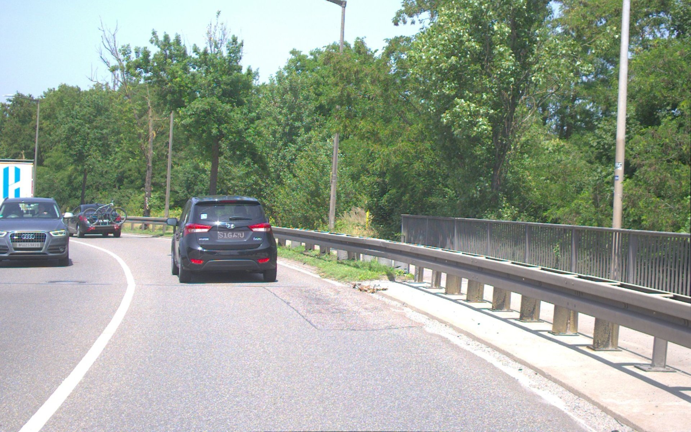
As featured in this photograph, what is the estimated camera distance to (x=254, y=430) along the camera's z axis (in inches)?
310

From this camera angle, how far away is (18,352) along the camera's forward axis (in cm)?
1178

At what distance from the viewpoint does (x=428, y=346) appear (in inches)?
485

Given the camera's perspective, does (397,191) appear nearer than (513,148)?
No

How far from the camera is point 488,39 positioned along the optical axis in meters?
27.0

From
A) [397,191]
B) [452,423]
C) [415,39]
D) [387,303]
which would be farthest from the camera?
[397,191]

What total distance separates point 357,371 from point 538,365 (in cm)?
155

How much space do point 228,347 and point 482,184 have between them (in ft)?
54.5

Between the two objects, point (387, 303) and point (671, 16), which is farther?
point (671, 16)

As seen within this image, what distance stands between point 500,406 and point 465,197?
2400cm

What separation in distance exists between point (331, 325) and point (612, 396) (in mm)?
5939

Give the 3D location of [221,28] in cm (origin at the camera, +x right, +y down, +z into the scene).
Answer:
(-478, -712, 4834)

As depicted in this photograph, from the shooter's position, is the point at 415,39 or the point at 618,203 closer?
the point at 618,203

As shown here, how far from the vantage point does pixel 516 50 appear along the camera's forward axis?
26089 millimetres

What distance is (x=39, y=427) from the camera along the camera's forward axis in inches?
314

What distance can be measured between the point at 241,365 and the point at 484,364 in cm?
216

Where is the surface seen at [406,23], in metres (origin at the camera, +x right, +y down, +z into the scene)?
(1.85, -5.41, 35.80)

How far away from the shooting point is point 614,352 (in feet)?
36.4

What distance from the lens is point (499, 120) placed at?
26.9m

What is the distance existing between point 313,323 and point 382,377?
450cm

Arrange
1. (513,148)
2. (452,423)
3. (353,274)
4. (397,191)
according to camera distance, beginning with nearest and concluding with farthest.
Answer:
(452,423), (353,274), (513,148), (397,191)

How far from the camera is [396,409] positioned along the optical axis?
8.75m

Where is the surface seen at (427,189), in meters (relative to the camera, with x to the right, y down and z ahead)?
(2.31, -0.60, 33.88)
